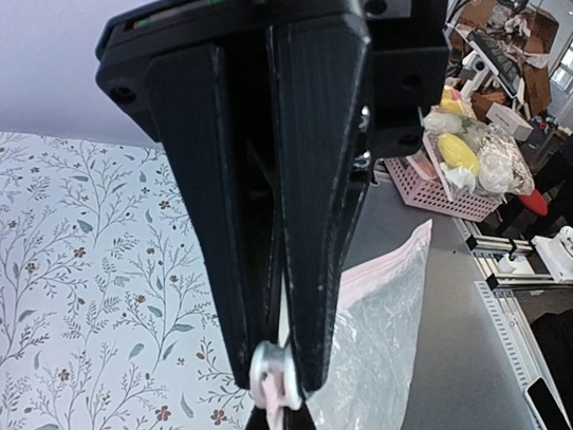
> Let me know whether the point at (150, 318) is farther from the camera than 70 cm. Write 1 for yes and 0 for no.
0
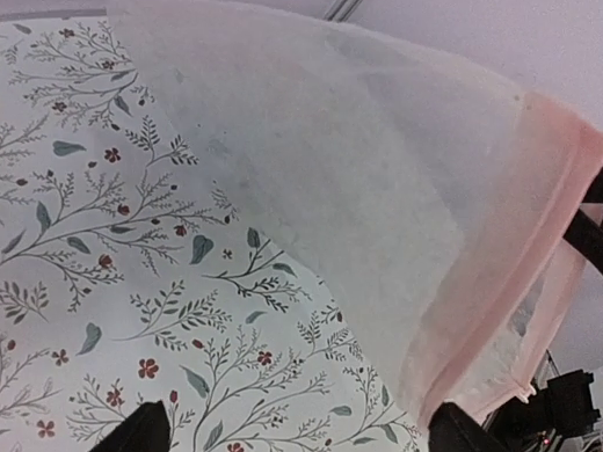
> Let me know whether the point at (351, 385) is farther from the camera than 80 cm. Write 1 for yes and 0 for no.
0
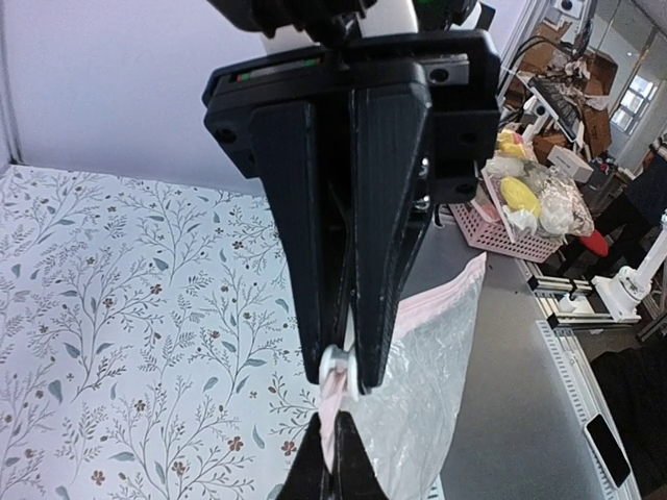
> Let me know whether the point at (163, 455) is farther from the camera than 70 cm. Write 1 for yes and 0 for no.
0
